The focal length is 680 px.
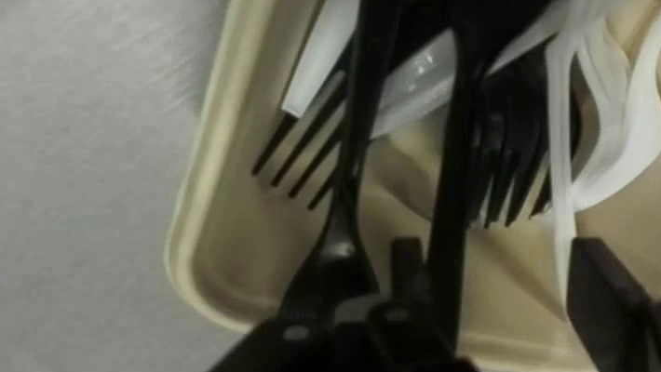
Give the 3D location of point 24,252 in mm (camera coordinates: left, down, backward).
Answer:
(98, 21, -225)

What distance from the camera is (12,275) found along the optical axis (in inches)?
9.09

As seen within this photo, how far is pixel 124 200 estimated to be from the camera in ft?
0.710

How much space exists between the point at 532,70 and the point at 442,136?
0.100 ft

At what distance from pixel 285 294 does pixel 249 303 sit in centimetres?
1.2

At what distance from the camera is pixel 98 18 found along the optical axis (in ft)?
0.589

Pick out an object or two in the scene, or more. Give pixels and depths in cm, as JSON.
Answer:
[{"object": "white fork", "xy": [559, 108], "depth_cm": 17.1}, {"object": "brown bowl", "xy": [202, 231], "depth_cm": 15.8}, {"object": "black fork", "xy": [457, 175], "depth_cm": 17.5}]

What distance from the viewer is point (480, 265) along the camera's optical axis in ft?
0.707

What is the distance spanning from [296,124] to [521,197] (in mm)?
68

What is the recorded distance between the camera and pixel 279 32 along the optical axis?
13.9 cm

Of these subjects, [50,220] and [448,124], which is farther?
[50,220]

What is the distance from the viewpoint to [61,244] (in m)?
0.224

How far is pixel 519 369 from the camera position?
0.206m

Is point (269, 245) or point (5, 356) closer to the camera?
point (269, 245)

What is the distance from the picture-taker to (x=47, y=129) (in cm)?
19.9

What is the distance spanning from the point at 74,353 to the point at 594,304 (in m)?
0.191

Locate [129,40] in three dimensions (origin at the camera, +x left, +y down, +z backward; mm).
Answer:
(53, -38, -184)

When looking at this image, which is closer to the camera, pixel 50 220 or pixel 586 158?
pixel 586 158
